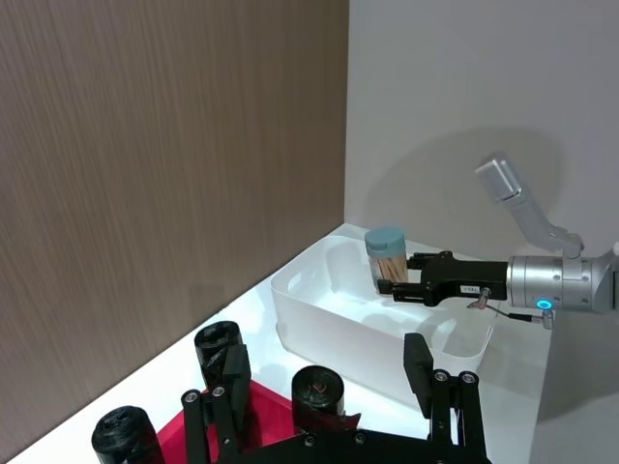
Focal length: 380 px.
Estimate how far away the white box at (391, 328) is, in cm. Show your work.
Real size ≈ 29.4 cm
Endpoints: (278, 272), (474, 370)
Apparent size = √((474 − 278)² + (370 − 272)²) = 219 px
Distance from the camera = focal length × real size / apparent size = 380 × 29.4 / 219 = 51.0 cm
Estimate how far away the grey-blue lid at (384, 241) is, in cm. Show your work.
Real size ≈ 4.8 cm
Endpoints: (366, 243), (404, 240)
Apparent size = √((404 − 366)² + (243 − 240)²) = 38 px
Distance from the camera = focal length × real size / apparent size = 380 × 4.8 / 38 = 48.0 cm
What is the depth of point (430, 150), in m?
0.787
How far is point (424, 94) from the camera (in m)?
0.752
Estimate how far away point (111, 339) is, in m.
0.510
